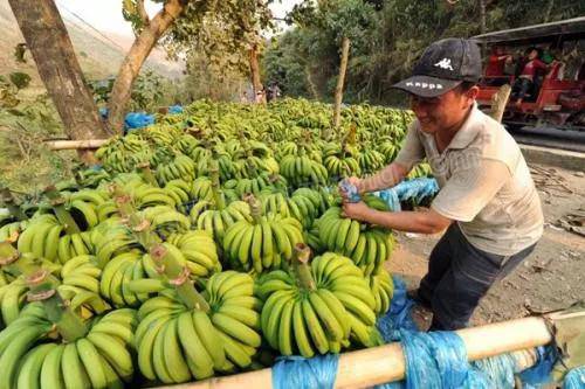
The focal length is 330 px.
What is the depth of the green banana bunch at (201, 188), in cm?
299.2
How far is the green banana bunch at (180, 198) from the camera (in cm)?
299.0
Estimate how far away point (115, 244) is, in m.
1.84
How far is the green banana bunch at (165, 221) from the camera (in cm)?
205.9
